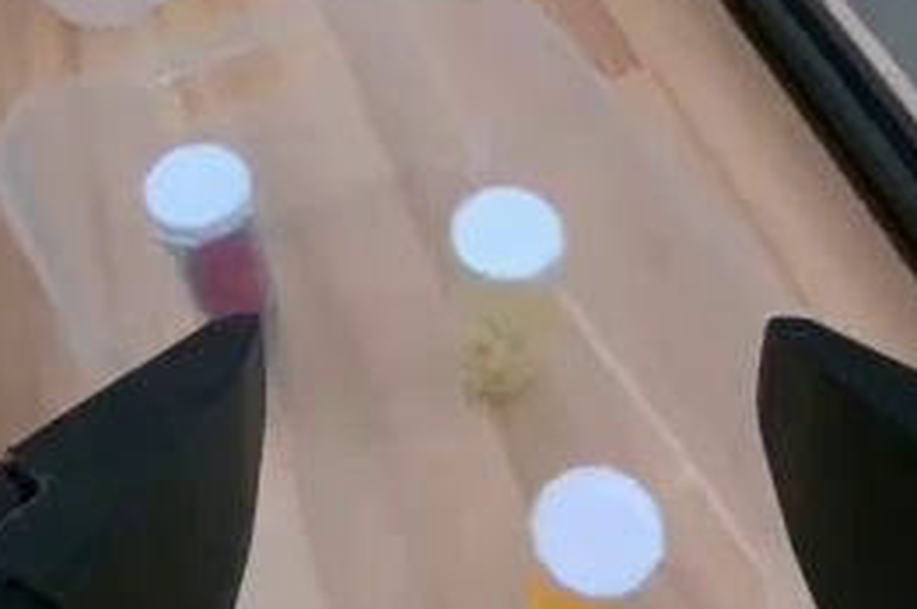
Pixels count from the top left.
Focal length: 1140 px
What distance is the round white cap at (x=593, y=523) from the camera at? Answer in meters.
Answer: The depth of the round white cap at (x=593, y=523) is 0.227 m.
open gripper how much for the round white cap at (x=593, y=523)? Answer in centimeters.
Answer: In reality, the round white cap at (x=593, y=523) is 2.6 cm wide.
